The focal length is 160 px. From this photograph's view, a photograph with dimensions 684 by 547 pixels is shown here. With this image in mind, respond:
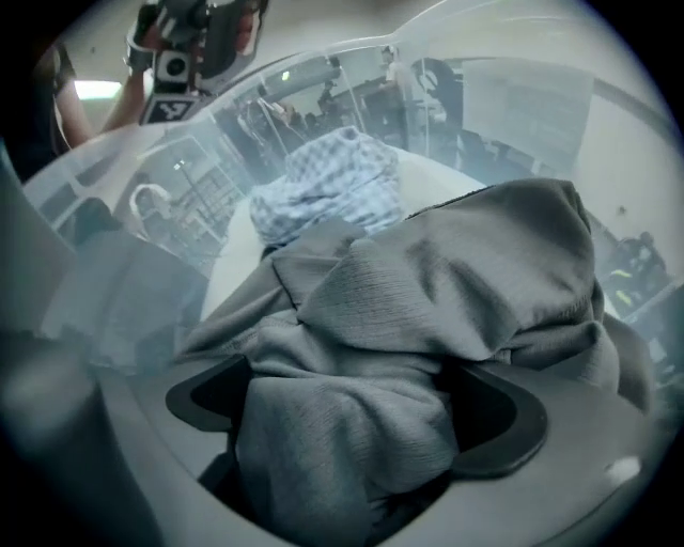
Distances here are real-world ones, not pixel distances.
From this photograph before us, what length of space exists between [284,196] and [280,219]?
0.038 metres

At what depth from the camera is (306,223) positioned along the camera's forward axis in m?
0.225

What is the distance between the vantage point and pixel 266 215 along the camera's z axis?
22.1 centimetres

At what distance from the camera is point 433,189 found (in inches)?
9.36

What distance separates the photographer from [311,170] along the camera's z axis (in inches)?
9.12

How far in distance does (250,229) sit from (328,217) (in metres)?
0.258

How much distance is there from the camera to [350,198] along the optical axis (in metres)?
0.219

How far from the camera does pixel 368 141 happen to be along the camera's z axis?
0.277 metres

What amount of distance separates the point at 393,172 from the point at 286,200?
0.639 ft

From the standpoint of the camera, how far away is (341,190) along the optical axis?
21.9 centimetres

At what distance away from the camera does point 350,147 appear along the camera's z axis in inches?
7.58

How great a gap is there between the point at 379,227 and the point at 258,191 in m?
0.203

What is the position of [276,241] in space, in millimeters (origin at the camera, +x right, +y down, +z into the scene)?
(-106, -58, 249)

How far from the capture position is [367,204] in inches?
8.48

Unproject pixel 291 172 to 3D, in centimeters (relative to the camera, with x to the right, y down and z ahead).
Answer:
(-9.5, -20.1, 26.8)

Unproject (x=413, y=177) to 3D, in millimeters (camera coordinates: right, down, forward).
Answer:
(141, -197, 272)

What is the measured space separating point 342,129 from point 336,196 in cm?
10.0
